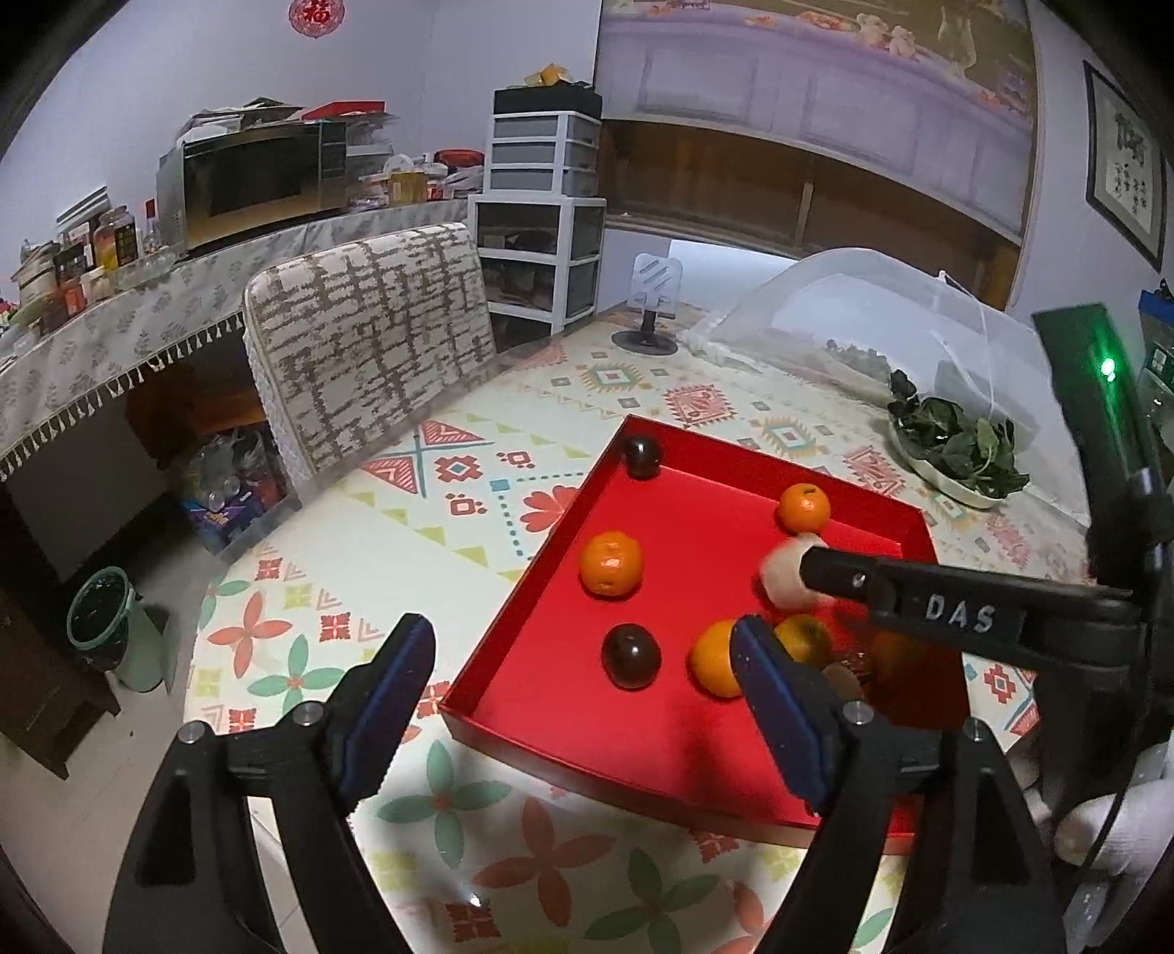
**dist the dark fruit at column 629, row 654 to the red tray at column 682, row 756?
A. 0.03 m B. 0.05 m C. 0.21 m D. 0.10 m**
B. 0.05 m

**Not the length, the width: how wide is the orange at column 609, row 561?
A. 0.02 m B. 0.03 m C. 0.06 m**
B. 0.03 m

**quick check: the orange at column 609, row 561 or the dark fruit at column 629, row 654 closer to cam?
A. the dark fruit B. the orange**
A. the dark fruit

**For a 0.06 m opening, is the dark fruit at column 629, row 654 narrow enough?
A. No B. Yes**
B. Yes

